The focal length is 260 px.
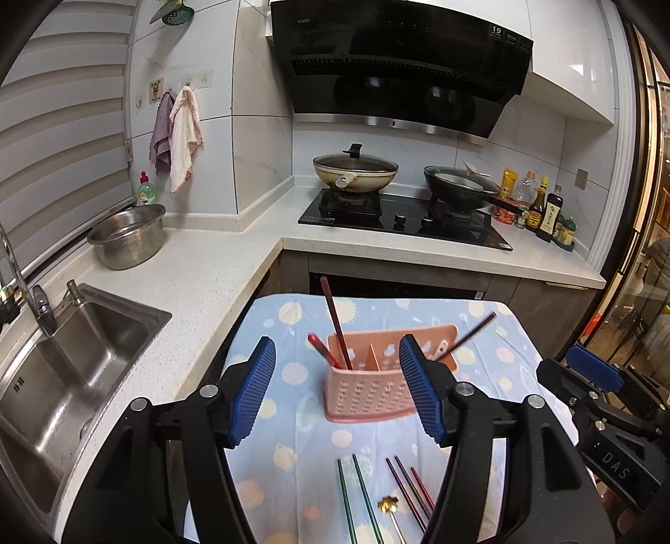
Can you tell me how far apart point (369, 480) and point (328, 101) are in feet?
3.92

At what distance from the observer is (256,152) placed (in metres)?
0.77

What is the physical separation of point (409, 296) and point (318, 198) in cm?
54.0

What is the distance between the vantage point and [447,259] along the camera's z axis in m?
0.70

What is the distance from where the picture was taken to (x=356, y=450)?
1.006 feet

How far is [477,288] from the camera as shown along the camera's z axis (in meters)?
0.75

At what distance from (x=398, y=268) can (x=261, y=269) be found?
1.285 ft

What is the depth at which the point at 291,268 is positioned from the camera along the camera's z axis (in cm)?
80.2

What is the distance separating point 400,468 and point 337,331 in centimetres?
22.9

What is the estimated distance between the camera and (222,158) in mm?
635

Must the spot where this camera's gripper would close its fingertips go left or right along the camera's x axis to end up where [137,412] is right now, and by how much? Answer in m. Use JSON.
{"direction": "left", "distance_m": 0.065}

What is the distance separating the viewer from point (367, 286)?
2.633ft

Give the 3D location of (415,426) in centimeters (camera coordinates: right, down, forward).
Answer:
(12.6, 24.4, 34.1)

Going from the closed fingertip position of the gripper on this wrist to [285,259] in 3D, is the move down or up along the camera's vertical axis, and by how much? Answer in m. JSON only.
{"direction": "up", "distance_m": 0.073}

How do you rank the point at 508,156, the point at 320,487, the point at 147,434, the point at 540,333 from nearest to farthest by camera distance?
the point at 147,434 < the point at 320,487 < the point at 540,333 < the point at 508,156

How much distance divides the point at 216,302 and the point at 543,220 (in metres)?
1.28

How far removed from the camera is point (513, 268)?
679mm

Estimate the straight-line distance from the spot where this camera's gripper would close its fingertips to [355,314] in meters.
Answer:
0.41

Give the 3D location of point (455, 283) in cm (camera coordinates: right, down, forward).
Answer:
(37.7, 3.8, 74.9)

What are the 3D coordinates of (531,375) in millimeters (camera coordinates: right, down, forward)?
(421, 225, 403)

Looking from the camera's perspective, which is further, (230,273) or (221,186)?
(221,186)

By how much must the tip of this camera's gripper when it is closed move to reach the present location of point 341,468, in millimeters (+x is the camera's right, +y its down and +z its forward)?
(8, 238, 150)

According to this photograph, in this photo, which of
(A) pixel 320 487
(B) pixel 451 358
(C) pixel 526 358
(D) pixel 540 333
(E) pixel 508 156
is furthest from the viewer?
(E) pixel 508 156

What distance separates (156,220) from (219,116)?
33.5cm

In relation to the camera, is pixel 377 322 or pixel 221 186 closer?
pixel 377 322

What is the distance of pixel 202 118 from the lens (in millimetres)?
570

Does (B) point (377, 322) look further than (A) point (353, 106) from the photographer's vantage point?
No
